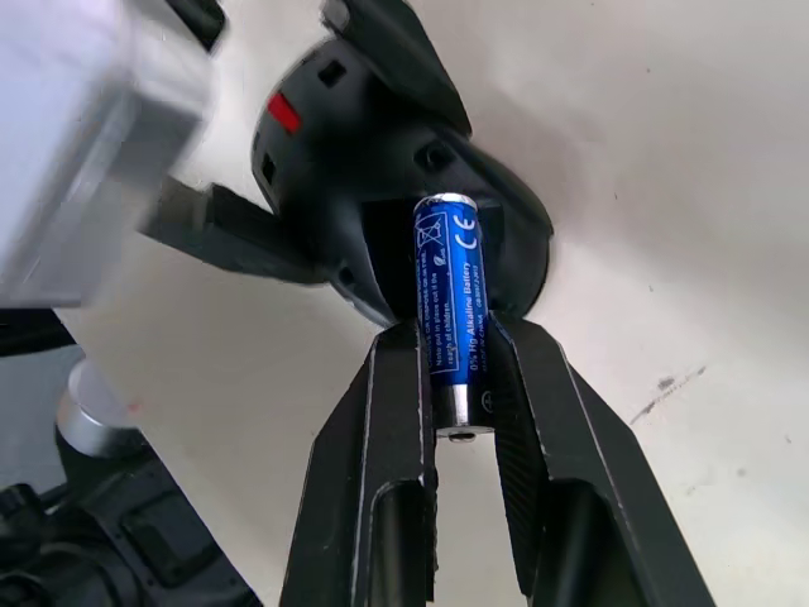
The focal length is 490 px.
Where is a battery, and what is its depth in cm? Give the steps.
Position in the image: (450, 281)
Edge pixels: (419, 318), (487, 315)
Apparent span = sqrt((487 - 419)**2 + (318 - 315)**2) = 68 px
True span ~ 1.3 cm
Distance = focal length * true span / apparent span = 490 * 1.3 / 68 = 9.4 cm
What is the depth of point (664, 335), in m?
0.138
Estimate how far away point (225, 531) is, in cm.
19.9
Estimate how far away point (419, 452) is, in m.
0.061
